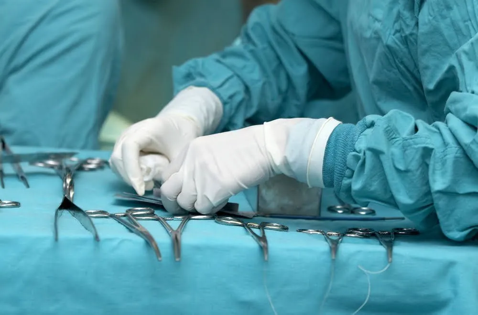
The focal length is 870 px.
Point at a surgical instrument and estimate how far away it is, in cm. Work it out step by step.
Position in the image: (331, 217)
Endpoints: (254, 216), (403, 219)
Apparent size = sqrt((403 - 254)**2 + (219 - 216)**2) = 149 px
Physical size ~ 16.9 cm
Depth = focal length * physical size / apparent size = 870 * 16.9 / 149 = 98.7 cm
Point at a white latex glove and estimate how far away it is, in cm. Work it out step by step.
Position in the image: (240, 162)
Endpoints: (161, 192), (339, 122)
Apparent size = sqrt((339 - 161)**2 + (192 - 122)**2) = 191 px
Physical size ~ 20.5 cm
Depth = focal length * physical size / apparent size = 870 * 20.5 / 191 = 93.4 cm
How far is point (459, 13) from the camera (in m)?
0.93
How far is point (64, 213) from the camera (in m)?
0.89
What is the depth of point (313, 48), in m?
1.35
